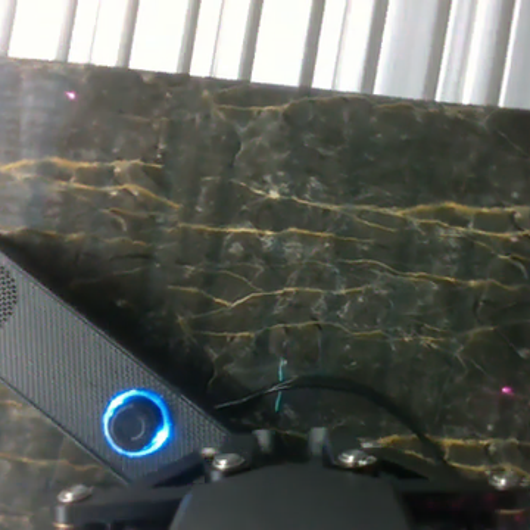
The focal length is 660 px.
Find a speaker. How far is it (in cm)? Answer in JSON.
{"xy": [114, 405], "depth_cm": 37.0}
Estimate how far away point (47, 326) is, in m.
0.372
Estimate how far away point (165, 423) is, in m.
0.369
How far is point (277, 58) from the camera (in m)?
0.432
